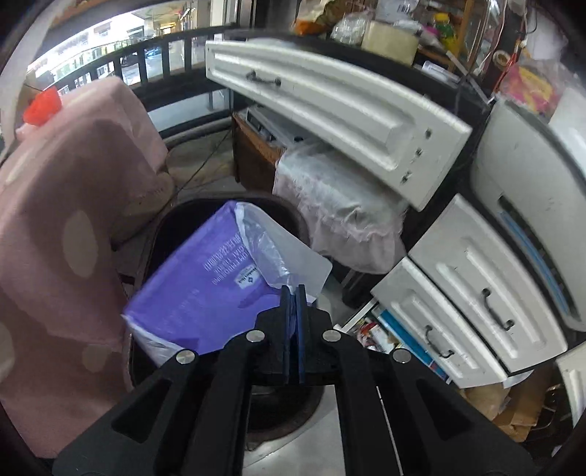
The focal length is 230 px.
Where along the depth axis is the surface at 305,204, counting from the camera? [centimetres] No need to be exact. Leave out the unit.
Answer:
52
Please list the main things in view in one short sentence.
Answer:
The photo shows a black gripper, a purple item, a dark round bin, white drawers, plastic bags and a brown spotted cloth.
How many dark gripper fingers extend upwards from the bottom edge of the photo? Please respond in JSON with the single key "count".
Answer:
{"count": 2}
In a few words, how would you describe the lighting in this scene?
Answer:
Rather dim indoor lighting
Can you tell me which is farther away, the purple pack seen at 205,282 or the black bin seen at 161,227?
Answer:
black bin
